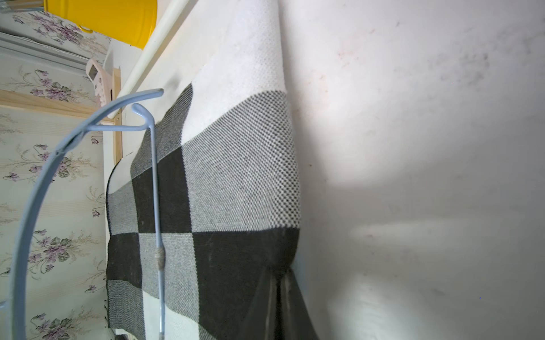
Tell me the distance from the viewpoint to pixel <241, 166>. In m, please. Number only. 0.119
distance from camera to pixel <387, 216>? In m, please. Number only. 0.092
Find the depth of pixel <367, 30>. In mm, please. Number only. 97
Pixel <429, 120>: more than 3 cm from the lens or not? yes
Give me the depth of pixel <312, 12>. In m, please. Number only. 0.117
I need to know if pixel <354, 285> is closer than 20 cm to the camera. yes
